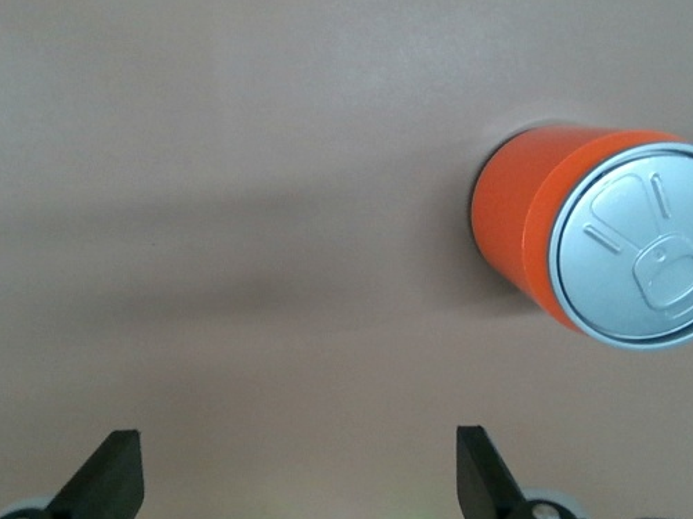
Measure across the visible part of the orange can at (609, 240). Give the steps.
True size: about 16.3 cm
Opposite edges: (573, 328), (655, 132)
Apparent size = sqrt((655 - 573)^2 + (328 - 132)^2) = 212 px
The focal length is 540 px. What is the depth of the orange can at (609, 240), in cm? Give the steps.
Distance = focal length * true size / apparent size = 540 * 16.3 / 212 = 41.5 cm
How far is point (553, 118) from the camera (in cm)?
58.7
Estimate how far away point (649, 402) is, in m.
0.665
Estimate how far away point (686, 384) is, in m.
0.660
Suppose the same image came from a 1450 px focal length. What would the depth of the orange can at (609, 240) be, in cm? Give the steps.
Distance = focal length * true size / apparent size = 1450 * 16.3 / 212 = 111.5 cm
